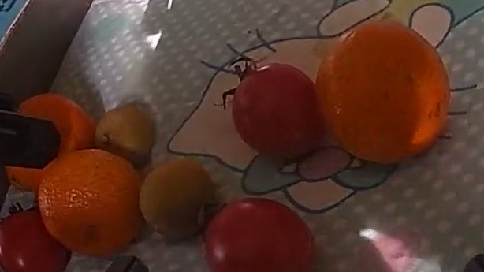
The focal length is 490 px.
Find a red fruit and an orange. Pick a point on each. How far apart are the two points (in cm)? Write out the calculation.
Red fruit: at (276, 111), depth ≈ 15.2 cm
Orange: at (381, 83), depth ≈ 13.5 cm
Offset in the image plane ≈ 3.2 cm
Depth offset = 15.2 - 13.5 = 1.7 cm
Straight-line distance = sqrt(offset in the image plane^2 + depth offset^2) = sqrt(3.2^2 + 1.7^2) = 3.6 cm
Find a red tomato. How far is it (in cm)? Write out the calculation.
Pixel: (258, 247)
Opposite edges: (204, 249), (313, 249)
Apparent size = 313 - 204 = 109 px
Actual size ≈ 3.0 cm
Distance = focal length * actual size / apparent size = 490 * 3.0 / 109 = 13.5 cm
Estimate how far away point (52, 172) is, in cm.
15.5
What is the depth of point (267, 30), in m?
0.196
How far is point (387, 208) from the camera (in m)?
0.139
